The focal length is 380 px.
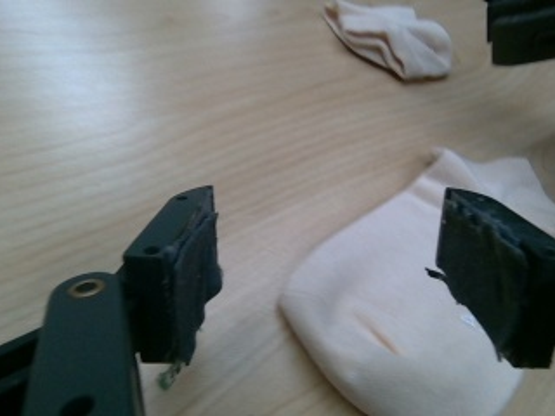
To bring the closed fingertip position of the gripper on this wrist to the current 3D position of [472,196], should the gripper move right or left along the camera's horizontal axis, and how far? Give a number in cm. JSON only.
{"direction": "right", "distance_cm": 3.5}

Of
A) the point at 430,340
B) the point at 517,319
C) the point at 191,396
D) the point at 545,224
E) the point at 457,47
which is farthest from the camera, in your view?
the point at 457,47

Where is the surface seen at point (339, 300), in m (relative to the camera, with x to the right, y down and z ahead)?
(0.023, 0.034, 0.137)

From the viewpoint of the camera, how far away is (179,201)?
0.089 metres

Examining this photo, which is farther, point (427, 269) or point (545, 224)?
point (545, 224)

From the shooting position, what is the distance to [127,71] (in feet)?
0.663

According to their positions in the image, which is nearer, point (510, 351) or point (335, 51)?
point (510, 351)

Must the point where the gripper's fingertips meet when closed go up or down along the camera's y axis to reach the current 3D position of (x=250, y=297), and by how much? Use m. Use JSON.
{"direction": "down", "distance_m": 0.025}

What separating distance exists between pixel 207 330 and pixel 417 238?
0.322 ft

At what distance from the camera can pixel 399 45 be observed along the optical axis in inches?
10.37

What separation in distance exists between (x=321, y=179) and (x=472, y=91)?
0.187 m

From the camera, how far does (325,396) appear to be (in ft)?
0.380

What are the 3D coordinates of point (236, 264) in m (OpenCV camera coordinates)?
(-0.015, 0.021, 0.140)

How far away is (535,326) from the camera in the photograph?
7.0 centimetres

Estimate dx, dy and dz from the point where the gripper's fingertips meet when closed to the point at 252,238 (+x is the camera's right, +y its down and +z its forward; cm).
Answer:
(-2.4, 0.6, 3.7)

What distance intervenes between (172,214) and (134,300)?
0.021m

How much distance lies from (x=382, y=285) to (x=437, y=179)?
0.074m

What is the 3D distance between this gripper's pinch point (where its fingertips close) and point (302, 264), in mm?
36

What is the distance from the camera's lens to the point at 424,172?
0.668ft

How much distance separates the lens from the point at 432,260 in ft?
0.519

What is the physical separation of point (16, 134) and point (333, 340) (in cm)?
15.1

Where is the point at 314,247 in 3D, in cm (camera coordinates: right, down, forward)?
(1.5, 1.6, 15.4)

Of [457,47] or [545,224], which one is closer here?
[545,224]

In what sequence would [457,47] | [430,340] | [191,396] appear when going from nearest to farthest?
1. [191,396]
2. [430,340]
3. [457,47]

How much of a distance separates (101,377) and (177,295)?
0.022m

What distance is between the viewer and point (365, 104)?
0.236 meters

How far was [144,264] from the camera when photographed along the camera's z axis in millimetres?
67
